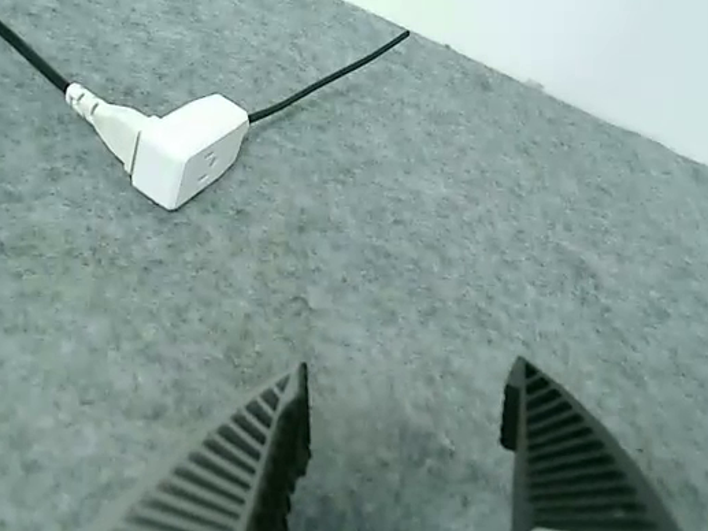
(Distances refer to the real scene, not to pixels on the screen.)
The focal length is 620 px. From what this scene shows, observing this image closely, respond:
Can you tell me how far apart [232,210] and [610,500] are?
16.4cm

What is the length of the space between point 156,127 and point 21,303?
6.8cm

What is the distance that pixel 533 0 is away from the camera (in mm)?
361

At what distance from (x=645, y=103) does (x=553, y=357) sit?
23.2 centimetres

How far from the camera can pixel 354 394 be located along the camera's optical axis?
0.655ft

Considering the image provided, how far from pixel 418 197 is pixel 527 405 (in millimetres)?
167

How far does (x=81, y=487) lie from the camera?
0.157 m

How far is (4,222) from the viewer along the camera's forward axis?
0.609 ft

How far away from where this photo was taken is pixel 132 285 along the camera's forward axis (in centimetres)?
19.1

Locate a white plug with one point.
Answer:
(97, 115)

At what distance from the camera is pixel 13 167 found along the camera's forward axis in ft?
0.644

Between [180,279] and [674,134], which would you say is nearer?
[180,279]

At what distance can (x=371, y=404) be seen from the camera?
0.657ft

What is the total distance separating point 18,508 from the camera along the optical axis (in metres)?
0.150

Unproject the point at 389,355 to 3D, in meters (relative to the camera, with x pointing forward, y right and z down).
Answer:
(0.214, 0.012, 0.031)

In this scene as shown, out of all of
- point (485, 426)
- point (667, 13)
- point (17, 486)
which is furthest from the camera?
point (667, 13)

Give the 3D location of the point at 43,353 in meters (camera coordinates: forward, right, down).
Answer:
(0.170, -0.084, 0.024)
